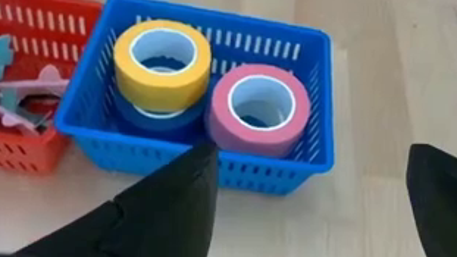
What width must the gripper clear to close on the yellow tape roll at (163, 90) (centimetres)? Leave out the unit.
5.8
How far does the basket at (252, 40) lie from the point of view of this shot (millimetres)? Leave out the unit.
339
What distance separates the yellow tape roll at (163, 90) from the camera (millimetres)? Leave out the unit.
290
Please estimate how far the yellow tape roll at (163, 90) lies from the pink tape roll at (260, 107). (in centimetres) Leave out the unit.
6.3
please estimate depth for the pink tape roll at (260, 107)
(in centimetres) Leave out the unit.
31.1
